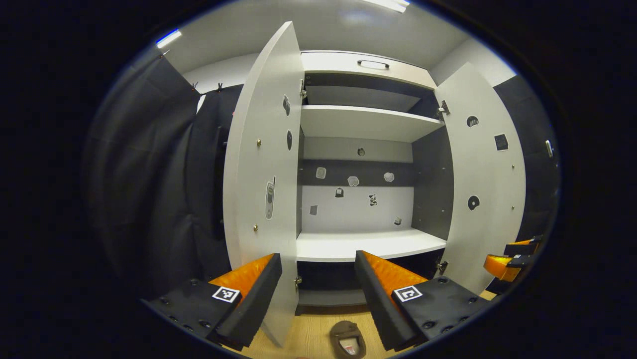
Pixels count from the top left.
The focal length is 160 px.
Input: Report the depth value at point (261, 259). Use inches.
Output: Looks like 5.0 in.
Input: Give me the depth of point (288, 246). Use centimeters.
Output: About 28.2 cm from the camera.
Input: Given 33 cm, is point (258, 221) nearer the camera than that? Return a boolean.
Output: True
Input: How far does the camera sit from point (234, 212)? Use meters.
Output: 0.112 m from the camera.
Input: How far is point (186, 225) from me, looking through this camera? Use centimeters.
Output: About 63.9 cm from the camera.
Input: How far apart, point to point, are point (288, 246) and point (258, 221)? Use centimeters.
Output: Around 15.9 cm.
